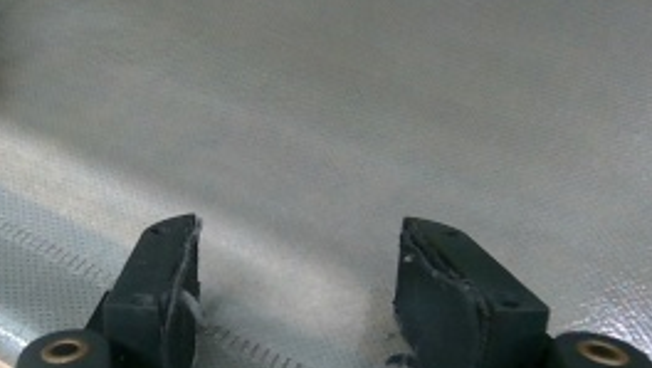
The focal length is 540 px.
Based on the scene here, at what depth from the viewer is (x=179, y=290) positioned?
71 millimetres

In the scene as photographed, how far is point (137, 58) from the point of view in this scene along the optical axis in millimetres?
160

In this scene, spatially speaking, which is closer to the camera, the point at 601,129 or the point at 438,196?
the point at 438,196

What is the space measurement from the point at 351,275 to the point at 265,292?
0.017 m

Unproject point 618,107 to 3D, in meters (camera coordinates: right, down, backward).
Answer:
(0.079, -0.020, -0.160)

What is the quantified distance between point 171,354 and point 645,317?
8.5 centimetres

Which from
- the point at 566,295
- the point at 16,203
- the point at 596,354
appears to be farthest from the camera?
the point at 16,203

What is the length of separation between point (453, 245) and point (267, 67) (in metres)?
0.094

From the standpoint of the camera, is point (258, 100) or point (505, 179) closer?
point (505, 179)

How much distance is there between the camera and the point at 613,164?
14.1cm

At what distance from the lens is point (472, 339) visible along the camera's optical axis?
0.232ft

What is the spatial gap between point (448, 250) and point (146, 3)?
139 mm

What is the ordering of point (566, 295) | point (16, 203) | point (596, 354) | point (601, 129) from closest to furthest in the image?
point (596, 354)
point (566, 295)
point (16, 203)
point (601, 129)

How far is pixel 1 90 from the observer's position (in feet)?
0.483

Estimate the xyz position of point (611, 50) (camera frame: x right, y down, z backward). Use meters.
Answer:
(0.083, -0.039, -0.175)

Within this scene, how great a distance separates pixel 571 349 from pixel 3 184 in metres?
0.129

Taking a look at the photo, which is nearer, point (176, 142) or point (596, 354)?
point (596, 354)

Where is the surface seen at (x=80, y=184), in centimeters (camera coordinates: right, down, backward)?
(-5.9, 0.0, -12.2)

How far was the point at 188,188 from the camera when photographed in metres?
0.116

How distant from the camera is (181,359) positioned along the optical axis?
0.237ft

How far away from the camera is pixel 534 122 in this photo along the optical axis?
14.8cm

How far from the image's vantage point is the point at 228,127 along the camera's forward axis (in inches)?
5.53

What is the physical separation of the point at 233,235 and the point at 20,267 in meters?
0.053
